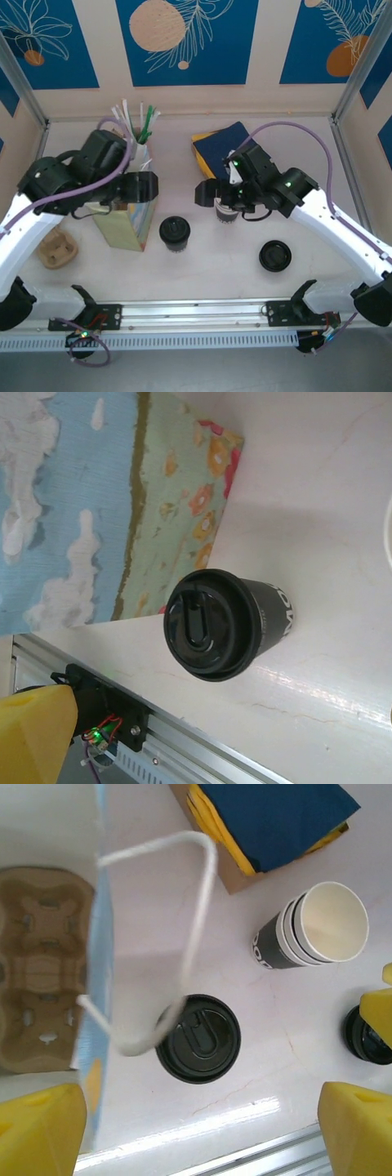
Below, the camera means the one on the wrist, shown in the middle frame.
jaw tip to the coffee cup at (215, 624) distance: 14 centimeters
